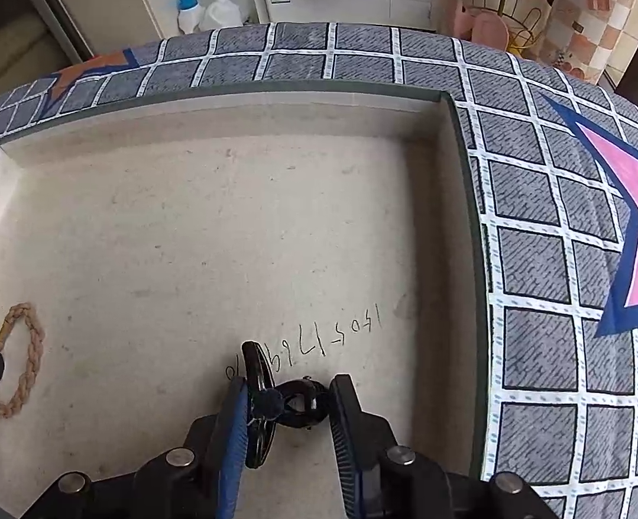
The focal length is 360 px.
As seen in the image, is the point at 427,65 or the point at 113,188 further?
the point at 427,65

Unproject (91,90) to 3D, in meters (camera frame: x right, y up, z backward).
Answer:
(-0.177, 0.142, -0.228)

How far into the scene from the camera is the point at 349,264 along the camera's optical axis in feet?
0.49

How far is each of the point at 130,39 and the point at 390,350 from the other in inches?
45.91

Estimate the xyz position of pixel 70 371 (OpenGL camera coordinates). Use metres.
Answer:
(-0.116, -0.050, -0.135)

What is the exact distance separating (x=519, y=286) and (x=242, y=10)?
133.4 cm

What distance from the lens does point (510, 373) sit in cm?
12.9

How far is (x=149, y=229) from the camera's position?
16.3 cm

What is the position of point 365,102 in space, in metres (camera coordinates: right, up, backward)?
(0.023, 0.074, -0.159)

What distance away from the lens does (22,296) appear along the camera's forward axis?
154 mm

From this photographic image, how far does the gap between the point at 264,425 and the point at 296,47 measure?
227mm

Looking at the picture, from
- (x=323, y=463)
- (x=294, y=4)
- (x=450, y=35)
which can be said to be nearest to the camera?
(x=323, y=463)

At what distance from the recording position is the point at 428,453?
11.5 centimetres

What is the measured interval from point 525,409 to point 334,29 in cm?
25.2

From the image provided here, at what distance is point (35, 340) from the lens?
0.465 feet

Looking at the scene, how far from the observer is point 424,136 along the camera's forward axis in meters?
0.17

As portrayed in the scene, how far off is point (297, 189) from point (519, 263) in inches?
4.24

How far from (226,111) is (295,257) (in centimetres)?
8.5

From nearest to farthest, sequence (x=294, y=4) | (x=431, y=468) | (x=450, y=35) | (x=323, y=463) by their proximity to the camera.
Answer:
1. (x=431, y=468)
2. (x=323, y=463)
3. (x=450, y=35)
4. (x=294, y=4)

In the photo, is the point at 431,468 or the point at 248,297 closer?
the point at 431,468

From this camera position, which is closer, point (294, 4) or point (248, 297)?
point (248, 297)

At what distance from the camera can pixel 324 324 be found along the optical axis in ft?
0.46

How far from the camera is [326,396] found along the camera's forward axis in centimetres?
11.9
